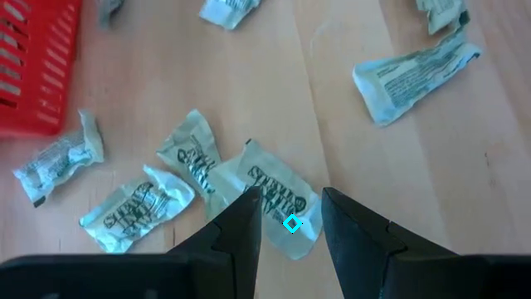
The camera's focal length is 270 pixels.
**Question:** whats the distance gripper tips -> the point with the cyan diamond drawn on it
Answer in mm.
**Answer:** 19 mm.

